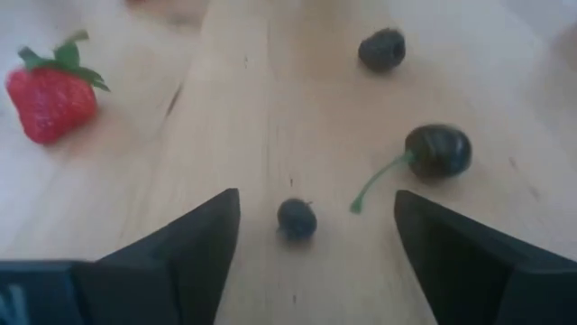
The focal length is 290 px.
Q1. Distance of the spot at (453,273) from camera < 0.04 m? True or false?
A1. false

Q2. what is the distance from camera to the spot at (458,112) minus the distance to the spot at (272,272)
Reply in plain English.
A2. How much farther the spot at (458,112) is than the spot at (272,272) from the camera: 0.056 m.

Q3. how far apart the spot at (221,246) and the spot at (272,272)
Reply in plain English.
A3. The estimated distance from the spot at (272,272) to the spot at (221,246) is 0.021 m.

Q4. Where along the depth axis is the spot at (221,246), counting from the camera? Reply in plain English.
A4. In this image, the depth of the spot at (221,246) is roughly 0.092 m.

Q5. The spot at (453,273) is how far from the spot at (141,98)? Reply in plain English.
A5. The spot at (141,98) and the spot at (453,273) are 0.159 m apart.

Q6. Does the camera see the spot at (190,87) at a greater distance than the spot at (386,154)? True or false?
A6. true

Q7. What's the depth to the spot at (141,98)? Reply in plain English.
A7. From the look of it, the spot at (141,98) is 0.156 m from the camera.

